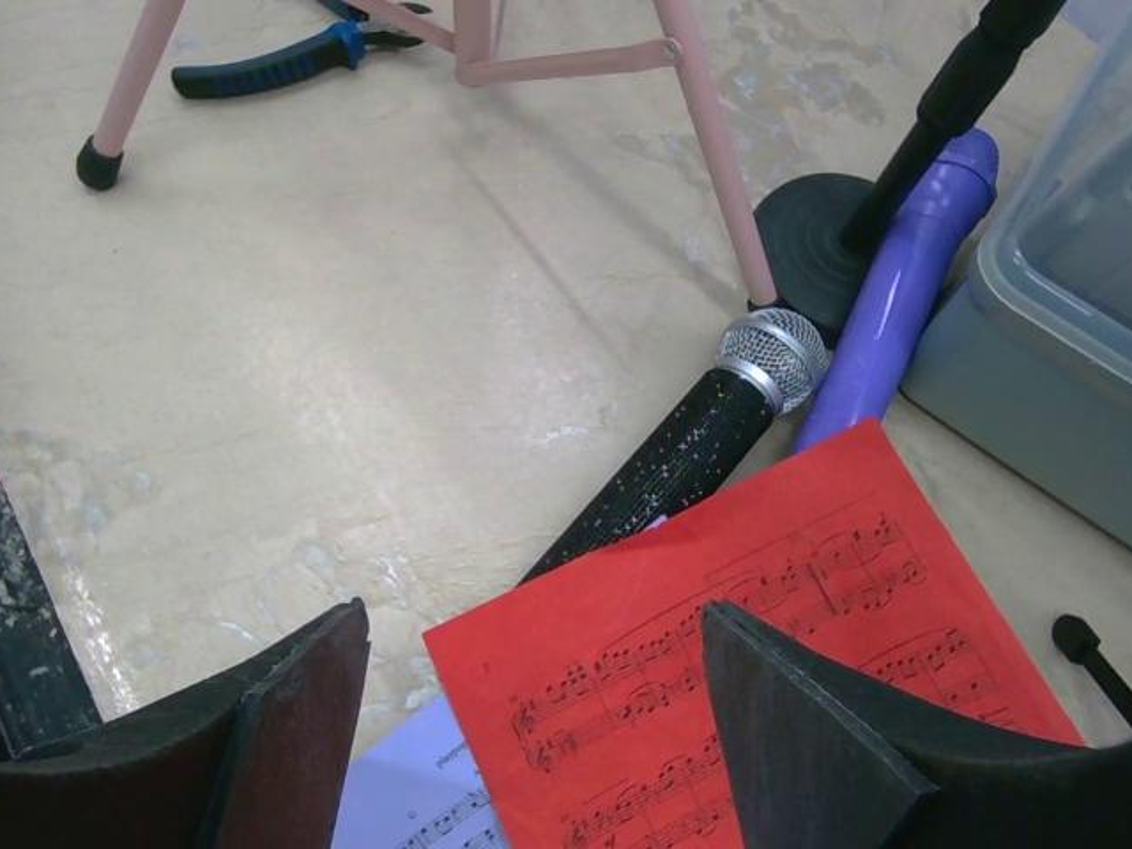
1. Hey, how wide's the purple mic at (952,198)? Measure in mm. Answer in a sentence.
A grasp on the purple mic at (952,198) requires a jaw opening of about 33 millimetres.
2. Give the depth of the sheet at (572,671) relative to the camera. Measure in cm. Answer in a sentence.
The sheet at (572,671) lies at roughly 29.6 centimetres from the camera.
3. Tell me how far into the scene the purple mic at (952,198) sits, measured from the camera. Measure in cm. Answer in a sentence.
From where the picture was taken, the purple mic at (952,198) is about 37.5 centimetres away.
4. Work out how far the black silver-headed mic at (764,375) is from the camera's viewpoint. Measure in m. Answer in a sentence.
In camera coordinates, the black silver-headed mic at (764,375) has a depth of 0.349 metres.
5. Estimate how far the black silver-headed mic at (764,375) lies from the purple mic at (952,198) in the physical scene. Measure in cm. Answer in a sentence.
From the purple mic at (952,198) to the black silver-headed mic at (764,375) it is 13.7 centimetres.
